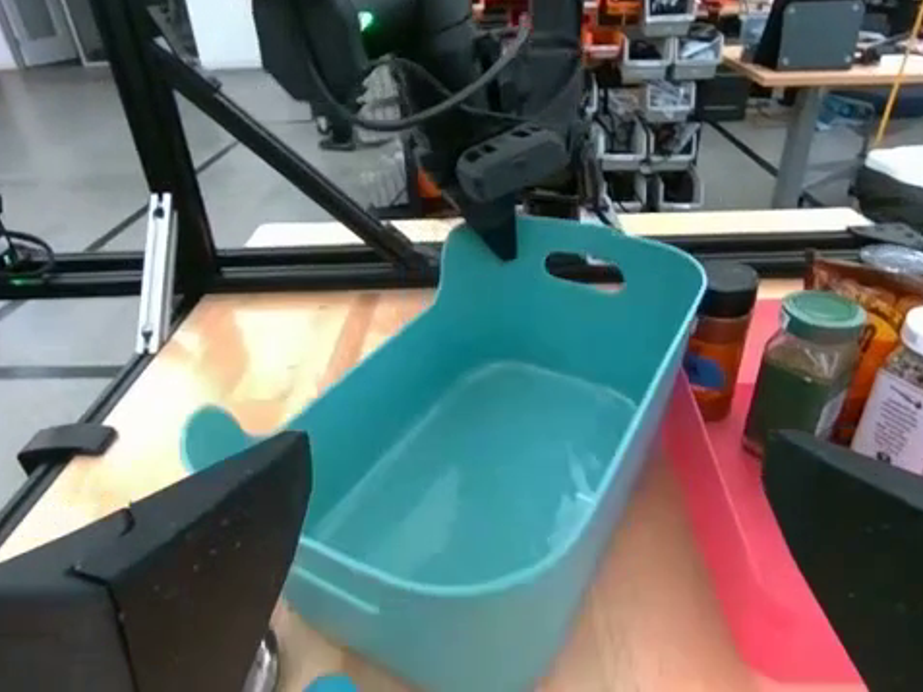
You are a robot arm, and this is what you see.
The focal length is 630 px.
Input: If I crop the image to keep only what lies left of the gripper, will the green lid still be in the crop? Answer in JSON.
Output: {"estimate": "no"}
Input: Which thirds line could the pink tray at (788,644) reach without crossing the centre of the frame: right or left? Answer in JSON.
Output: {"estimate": "right"}
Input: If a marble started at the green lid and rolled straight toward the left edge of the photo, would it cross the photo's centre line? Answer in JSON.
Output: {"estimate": "yes"}
